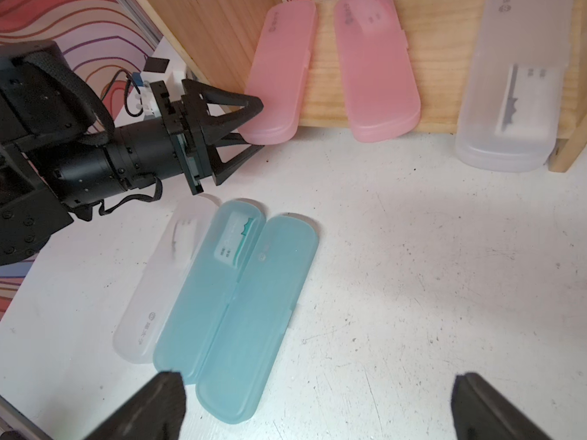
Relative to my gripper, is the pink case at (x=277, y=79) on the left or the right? Left
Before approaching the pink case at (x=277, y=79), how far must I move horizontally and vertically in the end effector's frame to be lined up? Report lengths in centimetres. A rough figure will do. Left by 6 centimetres, up by 8 centimetres
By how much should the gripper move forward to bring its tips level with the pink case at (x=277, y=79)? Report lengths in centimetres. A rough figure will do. ~35 centimetres
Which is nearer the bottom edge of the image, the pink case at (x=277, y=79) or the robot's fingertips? The robot's fingertips
